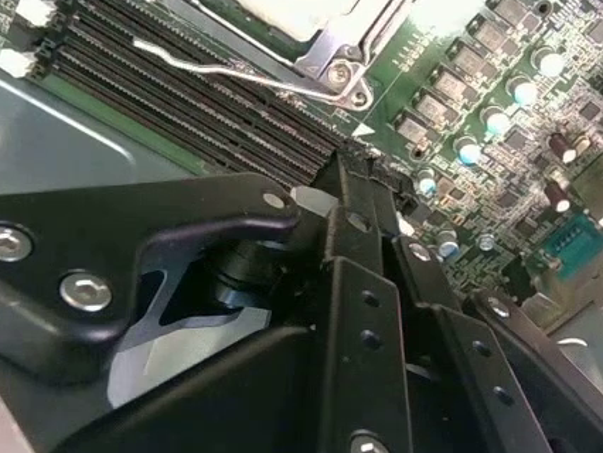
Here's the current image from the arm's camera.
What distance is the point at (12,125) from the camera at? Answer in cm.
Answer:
20.3cm
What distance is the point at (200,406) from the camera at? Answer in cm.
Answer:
6.8cm
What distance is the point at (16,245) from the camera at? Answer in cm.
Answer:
7.2cm
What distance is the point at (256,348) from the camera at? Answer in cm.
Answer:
8.1cm
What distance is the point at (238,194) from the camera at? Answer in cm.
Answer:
10.7cm
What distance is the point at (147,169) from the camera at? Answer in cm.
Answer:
21.5cm
